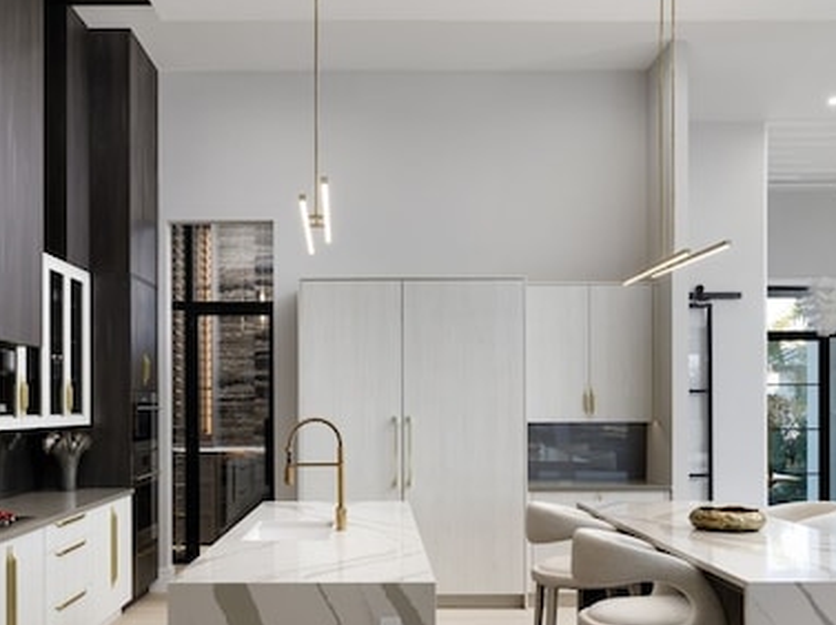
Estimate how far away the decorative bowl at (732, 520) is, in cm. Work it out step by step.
Edges: (688, 518), (766, 520)
Physical span ≈ 30.5 cm
Span in pixels = √((766 − 688)² + (520 − 518)²) = 78 px
Focal length ≈ 930 px
Depth = focal length × physical span / span in pixels = 930 × 30.5 / 78 = 363.7 cm
